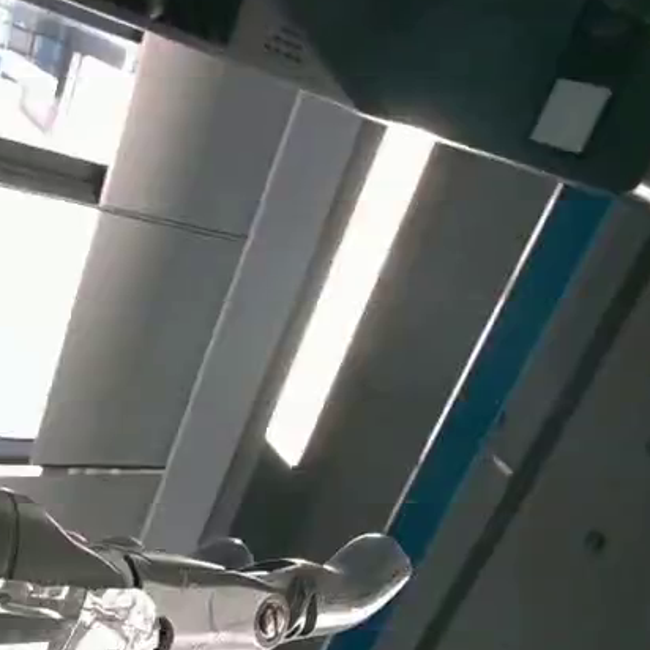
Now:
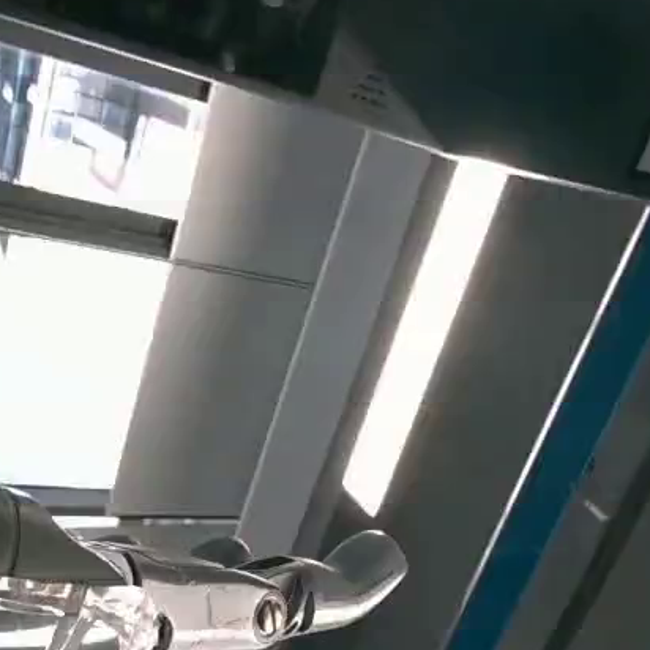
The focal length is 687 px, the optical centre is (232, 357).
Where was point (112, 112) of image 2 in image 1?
[44, 47]
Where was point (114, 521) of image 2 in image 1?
[37, 470]
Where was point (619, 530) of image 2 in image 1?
[521, 484]
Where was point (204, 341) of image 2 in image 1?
[133, 291]
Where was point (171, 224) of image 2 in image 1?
[101, 170]
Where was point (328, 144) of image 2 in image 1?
[265, 95]
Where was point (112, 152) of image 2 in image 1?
[43, 90]
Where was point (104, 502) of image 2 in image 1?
[28, 451]
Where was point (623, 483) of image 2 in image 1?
[528, 439]
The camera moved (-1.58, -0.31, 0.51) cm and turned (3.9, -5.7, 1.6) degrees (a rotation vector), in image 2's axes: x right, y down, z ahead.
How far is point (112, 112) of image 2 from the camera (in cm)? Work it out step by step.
In image 1: (44, 47)
Lens distortion: small
Corrected for the turn = (44, 47) rotated by (-3.9, 5.7, -1.6) degrees = (112, 112)
Disparity in x = 112 - 112 = 0 px, too small to triangulate
Depth by eye ~ 291.9 cm
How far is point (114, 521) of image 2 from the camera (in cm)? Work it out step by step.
In image 1: (37, 470)
Lens distortion: small
Corrected for the turn = (37, 470) rotated by (-3.9, 5.7, -1.6) degrees = (111, 520)
Disparity in x = 111 - 114 = -3 px, too small to triangulate
Depth by eye ~ 344.1 cm
